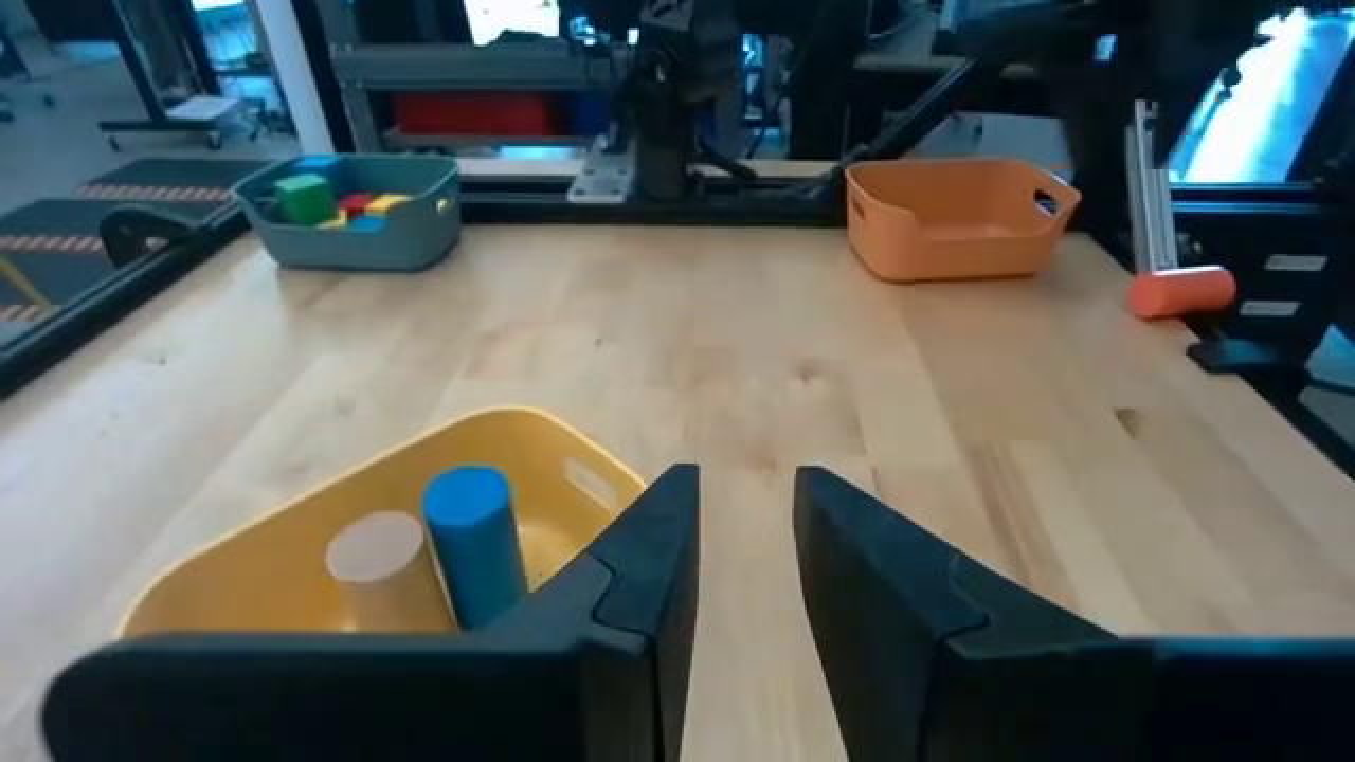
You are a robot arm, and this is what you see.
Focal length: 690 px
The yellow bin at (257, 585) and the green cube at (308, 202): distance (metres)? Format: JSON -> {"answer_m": 0.363}
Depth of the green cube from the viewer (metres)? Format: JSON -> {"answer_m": 0.506}
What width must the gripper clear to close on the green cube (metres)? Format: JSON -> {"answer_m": 0.037}
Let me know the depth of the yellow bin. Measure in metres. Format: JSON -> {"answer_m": 0.238}
